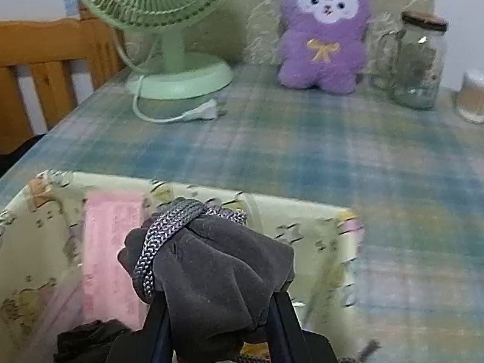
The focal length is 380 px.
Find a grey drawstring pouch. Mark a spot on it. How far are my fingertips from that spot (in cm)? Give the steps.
Where the fingertips would meet: pixel (223, 312), depth ≈ 12.9 cm
Grey drawstring pouch: pixel (218, 271), depth ≈ 11.1 cm
Ahead = object depth − fingertip depth = 11.1 − 12.9 = -1.8 cm
Right of the fingertips ≈ -0.2 cm
Down from the fingertips ≈ -1.8 cm
Straight-line distance = √(ahead² + right² + down²) = √((-1.8)² + (-0.2)² + (-1.8)²) = 2.6 cm
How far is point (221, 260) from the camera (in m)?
0.113
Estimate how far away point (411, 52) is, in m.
0.455
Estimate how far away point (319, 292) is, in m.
0.192
